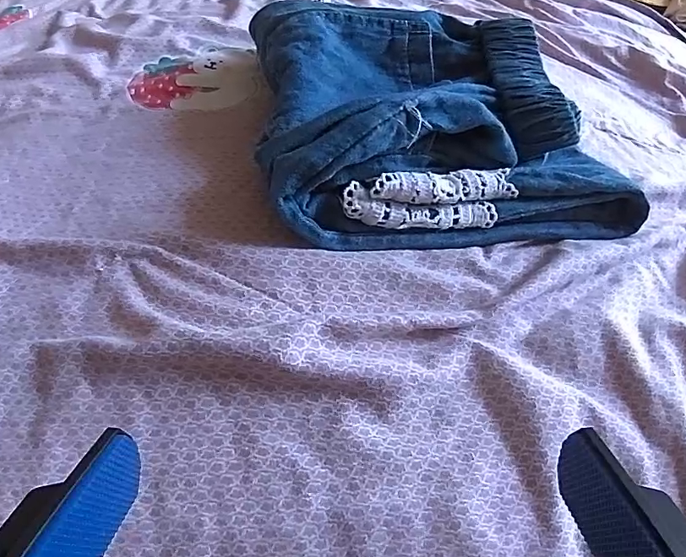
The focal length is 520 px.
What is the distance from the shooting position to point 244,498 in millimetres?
149

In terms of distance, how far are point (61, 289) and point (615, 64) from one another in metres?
0.507

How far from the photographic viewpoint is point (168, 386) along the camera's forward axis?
0.167m

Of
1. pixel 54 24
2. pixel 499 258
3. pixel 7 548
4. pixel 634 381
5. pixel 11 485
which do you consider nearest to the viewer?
pixel 7 548

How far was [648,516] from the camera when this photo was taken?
6.7 centimetres

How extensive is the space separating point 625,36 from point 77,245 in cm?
62.8

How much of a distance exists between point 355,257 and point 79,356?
11.1cm

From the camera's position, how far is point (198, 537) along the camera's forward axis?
0.141 m

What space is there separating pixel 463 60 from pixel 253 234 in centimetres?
15.7

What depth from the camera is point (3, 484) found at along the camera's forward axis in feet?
0.451

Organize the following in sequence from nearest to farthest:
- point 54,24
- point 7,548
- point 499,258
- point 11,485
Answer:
1. point 7,548
2. point 11,485
3. point 499,258
4. point 54,24

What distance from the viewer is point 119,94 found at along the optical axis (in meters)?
0.300

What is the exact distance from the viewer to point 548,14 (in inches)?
20.55

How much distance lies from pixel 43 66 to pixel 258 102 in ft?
0.566

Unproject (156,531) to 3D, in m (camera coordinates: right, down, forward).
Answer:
(-0.058, 0.078, 0.141)

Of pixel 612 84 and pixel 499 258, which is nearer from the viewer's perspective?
pixel 499 258

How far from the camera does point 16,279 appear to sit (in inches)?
7.38

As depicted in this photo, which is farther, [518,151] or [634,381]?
[518,151]

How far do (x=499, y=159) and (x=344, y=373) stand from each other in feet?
0.385

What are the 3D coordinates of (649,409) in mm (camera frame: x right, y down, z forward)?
(121, 51, 175)

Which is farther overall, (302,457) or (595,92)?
(595,92)

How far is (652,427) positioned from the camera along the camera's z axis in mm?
171

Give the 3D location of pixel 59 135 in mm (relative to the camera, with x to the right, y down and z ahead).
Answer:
(-168, -86, 268)
